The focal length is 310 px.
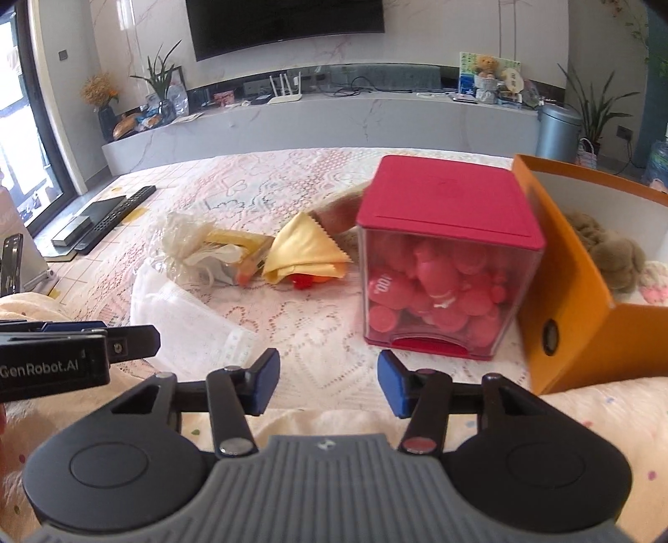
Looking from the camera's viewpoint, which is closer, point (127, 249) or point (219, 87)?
point (127, 249)

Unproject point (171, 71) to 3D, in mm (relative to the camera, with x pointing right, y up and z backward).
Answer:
(-1096, 1456, -1590)

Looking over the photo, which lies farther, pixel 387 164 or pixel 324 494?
pixel 387 164

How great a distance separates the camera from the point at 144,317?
234mm

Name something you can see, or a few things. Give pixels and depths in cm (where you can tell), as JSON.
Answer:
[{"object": "open orange box", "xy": [584, 330], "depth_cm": 14.1}, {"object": "red box", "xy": [446, 259], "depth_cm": 18.4}, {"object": "crinkled clear bag", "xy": [183, 238]}, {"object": "white mesh cloth", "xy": [188, 322]}, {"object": "folded yellow cloth", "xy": [302, 251], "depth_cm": 29.3}]

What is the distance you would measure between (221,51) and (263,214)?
1803 mm

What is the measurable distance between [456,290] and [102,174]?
3026mm

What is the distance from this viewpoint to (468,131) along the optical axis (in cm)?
144.6

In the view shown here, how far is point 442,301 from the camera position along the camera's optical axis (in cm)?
20.7

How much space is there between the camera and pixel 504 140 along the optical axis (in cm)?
141.1

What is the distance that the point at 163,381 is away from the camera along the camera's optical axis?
0.079 meters

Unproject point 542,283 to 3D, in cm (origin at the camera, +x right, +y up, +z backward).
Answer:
(16.5, -0.1, -20.4)

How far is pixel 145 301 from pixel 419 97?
168.7 cm

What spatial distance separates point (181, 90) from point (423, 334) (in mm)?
2348

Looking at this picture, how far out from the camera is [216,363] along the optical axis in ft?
0.695

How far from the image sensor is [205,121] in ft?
5.528

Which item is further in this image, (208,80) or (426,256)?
(208,80)

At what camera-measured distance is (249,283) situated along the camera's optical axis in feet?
1.063
